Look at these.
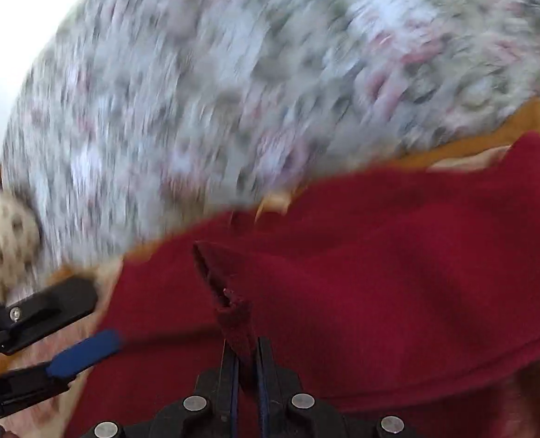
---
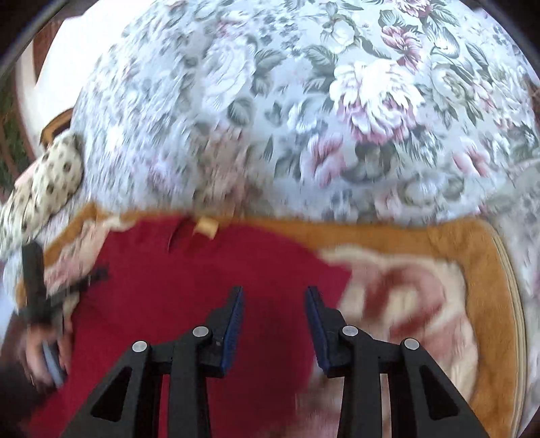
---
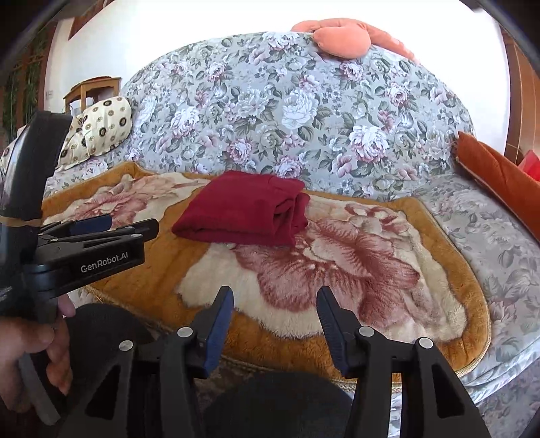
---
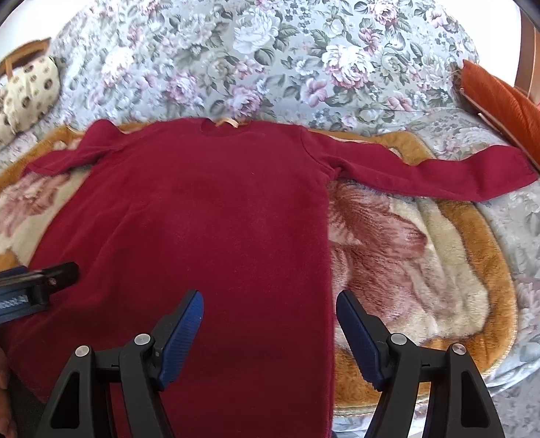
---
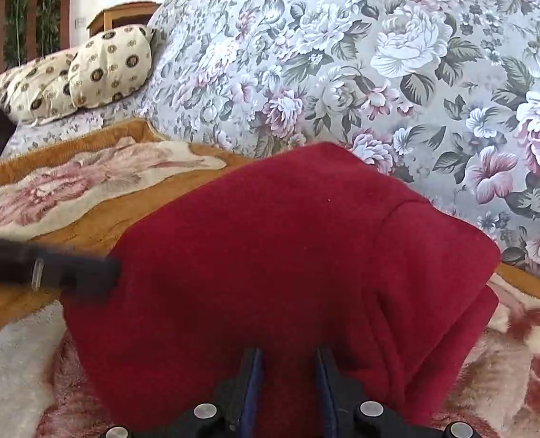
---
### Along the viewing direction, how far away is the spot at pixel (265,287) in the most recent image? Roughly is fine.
Estimated at 12 centimeters.

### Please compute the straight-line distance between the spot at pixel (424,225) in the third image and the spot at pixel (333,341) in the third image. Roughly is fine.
Close to 43 centimeters.

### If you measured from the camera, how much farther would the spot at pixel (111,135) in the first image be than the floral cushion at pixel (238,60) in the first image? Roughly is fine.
My estimate is 10 centimeters.

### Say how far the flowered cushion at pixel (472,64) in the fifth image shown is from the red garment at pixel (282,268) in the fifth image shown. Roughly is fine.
It's about 36 centimeters.

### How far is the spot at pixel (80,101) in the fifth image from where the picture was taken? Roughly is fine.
Close to 59 centimeters.

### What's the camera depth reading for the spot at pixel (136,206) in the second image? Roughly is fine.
43 centimeters, roughly.

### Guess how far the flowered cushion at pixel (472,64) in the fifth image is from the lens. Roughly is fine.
Its depth is about 27 centimeters.

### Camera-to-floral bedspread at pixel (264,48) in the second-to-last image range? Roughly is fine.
Looks like 41 centimeters.

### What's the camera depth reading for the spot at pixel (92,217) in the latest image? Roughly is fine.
The depth is 30 centimeters.

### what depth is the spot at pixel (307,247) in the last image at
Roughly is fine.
13 centimeters, roughly.

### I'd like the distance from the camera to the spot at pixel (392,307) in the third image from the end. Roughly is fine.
Somewhere near 22 centimeters.

